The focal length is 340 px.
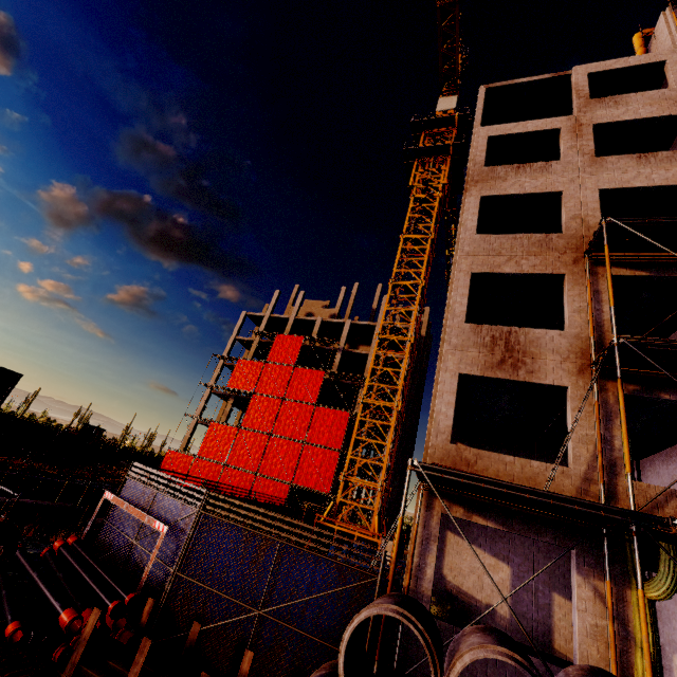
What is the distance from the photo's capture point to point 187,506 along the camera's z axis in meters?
7.47

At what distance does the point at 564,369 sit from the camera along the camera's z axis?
380 inches

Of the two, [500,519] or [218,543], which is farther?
[500,519]

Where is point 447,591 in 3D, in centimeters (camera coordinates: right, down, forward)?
(459, 1063, 1420)

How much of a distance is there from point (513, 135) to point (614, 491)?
14.8 meters

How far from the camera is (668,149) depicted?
14617 mm

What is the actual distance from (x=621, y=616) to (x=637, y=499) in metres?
2.41

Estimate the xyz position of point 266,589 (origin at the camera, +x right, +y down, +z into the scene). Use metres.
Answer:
(-1.31, 4.53, 6.11)

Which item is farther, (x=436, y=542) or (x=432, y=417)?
(x=432, y=417)

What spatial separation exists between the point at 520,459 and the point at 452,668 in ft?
19.7

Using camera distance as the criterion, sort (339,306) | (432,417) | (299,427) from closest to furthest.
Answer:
(432,417), (299,427), (339,306)

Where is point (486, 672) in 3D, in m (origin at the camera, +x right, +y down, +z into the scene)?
(3.11, 7.04, 7.14)

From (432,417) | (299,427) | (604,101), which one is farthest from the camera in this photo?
(299,427)

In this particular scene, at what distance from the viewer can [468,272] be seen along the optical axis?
12219mm

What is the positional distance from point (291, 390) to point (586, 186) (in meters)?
31.0

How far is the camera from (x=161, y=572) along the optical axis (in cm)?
700

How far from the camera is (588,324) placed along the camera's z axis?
397 inches

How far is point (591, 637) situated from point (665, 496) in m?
3.47

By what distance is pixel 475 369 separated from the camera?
34.1ft

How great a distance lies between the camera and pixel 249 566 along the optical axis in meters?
6.44

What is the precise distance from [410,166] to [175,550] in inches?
1433

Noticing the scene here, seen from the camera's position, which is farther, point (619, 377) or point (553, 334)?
point (553, 334)

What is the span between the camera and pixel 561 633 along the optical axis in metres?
12.7
